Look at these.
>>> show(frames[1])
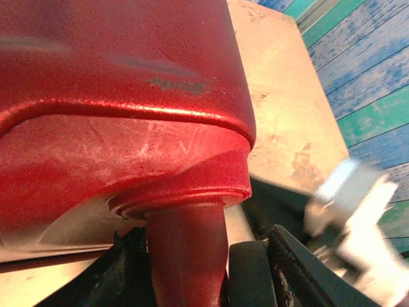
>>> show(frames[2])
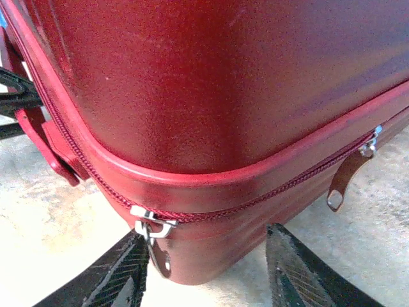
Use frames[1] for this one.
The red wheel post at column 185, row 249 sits 7.7 centimeters from the camera.
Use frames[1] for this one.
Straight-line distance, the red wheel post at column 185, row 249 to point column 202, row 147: 3.2 centimeters.
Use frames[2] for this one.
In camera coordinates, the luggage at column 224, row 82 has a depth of 4.9 centimeters.
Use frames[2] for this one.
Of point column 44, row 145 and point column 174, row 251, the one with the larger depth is point column 44, row 145.
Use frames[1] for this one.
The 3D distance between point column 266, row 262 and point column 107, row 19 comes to 8.1 centimeters.
